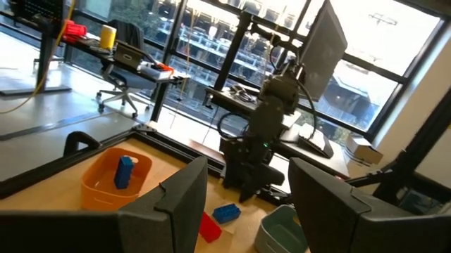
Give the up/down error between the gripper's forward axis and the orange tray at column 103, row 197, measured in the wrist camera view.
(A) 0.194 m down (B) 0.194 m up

A

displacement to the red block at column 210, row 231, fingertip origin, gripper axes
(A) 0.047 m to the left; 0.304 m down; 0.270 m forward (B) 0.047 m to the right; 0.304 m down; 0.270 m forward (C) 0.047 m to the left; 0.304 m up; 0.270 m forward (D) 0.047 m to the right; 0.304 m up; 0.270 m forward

A

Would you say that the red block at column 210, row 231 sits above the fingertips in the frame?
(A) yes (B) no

B

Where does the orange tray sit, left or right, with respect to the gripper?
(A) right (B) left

B

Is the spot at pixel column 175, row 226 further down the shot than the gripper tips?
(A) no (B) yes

B

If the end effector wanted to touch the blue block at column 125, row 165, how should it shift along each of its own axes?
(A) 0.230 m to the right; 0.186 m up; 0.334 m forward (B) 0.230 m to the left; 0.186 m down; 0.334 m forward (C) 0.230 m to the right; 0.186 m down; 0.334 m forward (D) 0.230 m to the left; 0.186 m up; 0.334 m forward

B

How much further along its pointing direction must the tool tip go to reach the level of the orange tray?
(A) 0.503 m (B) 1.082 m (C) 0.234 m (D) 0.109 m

C

